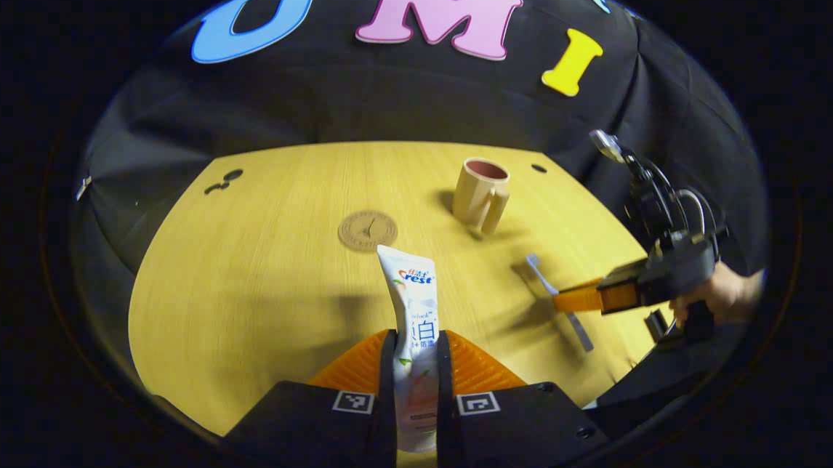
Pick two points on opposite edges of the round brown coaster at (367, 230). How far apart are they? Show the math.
Physical span ≈ 9.1 cm
Edges: (338, 231), (397, 231)
Span in the image = 397 − 338 = 59 px
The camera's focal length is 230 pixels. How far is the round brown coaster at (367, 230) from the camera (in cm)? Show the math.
Depth = focal length × physical span ÷ span in the image = 230 × 9.1 ÷ 59 = 35.5 cm
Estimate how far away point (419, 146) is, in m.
0.60
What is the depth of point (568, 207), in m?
0.49
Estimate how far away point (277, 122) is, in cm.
43.0
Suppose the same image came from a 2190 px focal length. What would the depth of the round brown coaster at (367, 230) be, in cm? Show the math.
Depth = focal length × physical span ÷ span in the image = 2190 × 9.1 ÷ 59 = 337.8 cm
